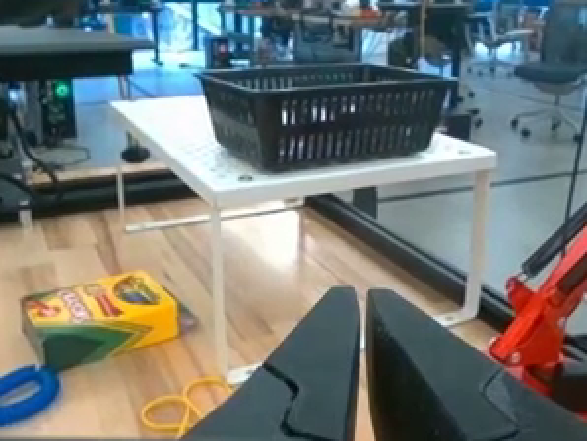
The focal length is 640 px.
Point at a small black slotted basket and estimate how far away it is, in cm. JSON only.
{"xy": [300, 117], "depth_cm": 38.2}
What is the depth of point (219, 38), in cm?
390.0
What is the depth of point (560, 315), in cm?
34.8
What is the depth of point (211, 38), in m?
3.892
